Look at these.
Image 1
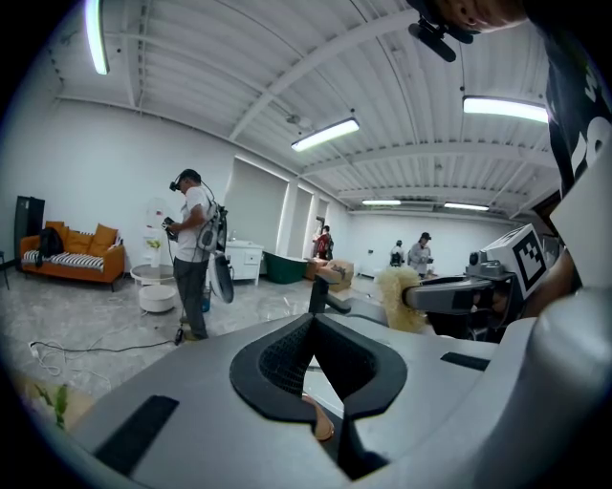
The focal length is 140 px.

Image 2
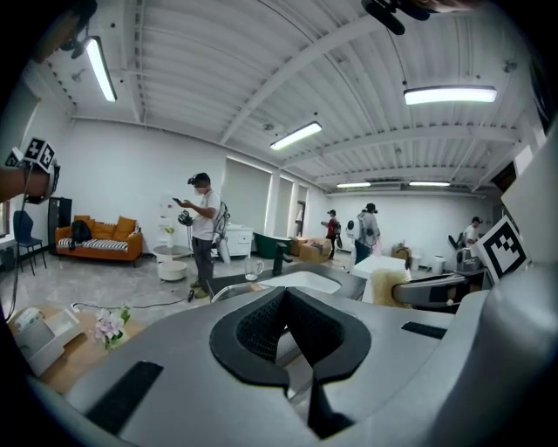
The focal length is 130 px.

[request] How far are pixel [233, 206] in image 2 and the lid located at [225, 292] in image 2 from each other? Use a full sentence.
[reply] The 3D distance between pixel [233, 206] in image 2 and the lid located at [225, 292] in image 2 comes to 3.05 metres.
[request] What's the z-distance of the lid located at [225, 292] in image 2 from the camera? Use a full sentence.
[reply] The lid located at [225, 292] in image 2 is at a depth of 0.47 metres.
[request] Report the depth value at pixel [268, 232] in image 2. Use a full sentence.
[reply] The distance between the lens and pixel [268, 232] in image 2 is 4.01 metres.
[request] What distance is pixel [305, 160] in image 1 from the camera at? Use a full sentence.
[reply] The camera sees pixel [305, 160] in image 1 at a depth of 3.11 metres.
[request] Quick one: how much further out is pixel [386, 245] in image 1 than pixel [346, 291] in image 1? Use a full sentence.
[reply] The additional distance from the camera to pixel [386, 245] in image 1, beyond pixel [346, 291] in image 1, is 1.52 metres.
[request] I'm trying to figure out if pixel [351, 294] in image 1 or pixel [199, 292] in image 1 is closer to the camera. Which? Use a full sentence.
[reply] Of pixel [351, 294] in image 1 and pixel [199, 292] in image 1, nearest the camera position is pixel [199, 292] in image 1.
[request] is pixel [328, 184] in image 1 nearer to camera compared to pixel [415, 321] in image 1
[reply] no
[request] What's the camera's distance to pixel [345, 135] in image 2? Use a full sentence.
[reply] In camera coordinates, pixel [345, 135] in image 2 has a depth of 2.19 metres.
